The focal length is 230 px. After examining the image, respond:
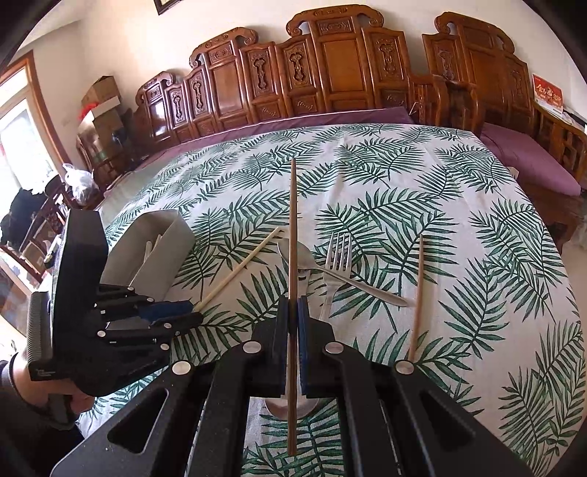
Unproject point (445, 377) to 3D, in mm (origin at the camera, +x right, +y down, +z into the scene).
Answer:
(122, 104, 127)

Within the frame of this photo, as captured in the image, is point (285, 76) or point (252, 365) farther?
point (285, 76)

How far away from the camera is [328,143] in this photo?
45.5 centimetres

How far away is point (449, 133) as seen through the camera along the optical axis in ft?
1.327

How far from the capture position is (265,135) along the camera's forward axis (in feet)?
1.893

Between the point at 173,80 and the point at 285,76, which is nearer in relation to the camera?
the point at 285,76

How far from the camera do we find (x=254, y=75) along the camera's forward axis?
1.018 meters

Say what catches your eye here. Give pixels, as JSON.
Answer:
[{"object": "dark wooden chopstick", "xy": [292, 228]}, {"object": "spoon", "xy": [302, 257]}]

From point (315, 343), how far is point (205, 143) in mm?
1332

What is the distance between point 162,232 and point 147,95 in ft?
5.916

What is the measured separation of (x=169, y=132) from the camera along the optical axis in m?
1.409

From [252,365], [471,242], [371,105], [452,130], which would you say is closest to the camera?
[252,365]

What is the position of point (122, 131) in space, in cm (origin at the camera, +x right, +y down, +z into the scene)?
(-139.1, -95.0, 128.0)

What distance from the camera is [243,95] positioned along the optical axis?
1113mm

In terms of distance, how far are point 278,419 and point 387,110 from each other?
3.870 feet

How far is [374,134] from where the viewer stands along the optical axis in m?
0.448

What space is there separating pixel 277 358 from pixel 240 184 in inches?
14.85

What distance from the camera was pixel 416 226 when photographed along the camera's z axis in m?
0.238
